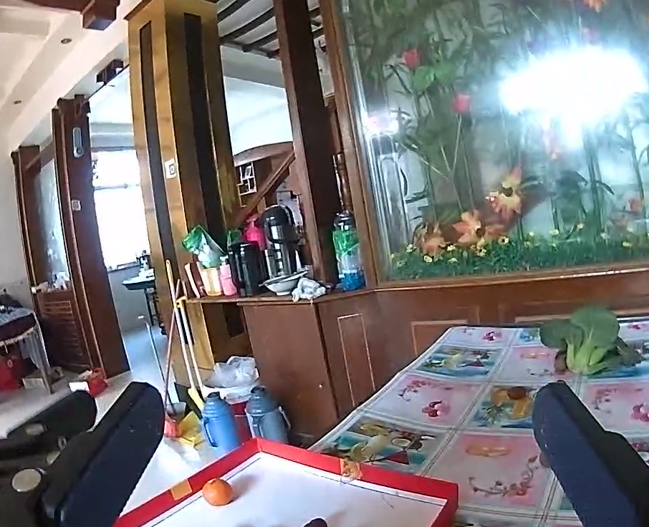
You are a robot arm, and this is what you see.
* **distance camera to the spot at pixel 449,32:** 5 ft
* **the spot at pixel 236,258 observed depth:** 6 ft
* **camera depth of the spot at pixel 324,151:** 6 ft
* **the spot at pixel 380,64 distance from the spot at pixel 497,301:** 3 ft
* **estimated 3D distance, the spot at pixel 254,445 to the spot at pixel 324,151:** 5 ft
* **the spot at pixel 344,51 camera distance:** 6 ft
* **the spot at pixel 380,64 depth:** 5 ft
